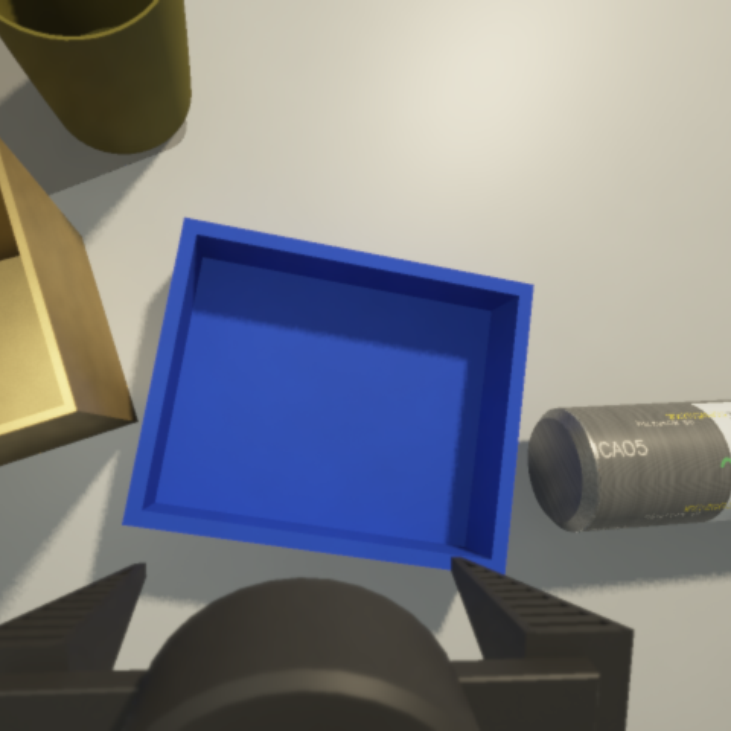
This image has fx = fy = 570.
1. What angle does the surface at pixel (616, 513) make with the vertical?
48 deg
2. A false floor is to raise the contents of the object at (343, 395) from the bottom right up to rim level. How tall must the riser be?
3.0 centimetres
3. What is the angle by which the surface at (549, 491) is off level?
90 deg
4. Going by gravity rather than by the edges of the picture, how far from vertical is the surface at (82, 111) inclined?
3 deg
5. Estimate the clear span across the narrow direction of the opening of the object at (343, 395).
11.1 centimetres
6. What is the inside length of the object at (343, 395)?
13.9 centimetres
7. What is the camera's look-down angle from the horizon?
76 deg
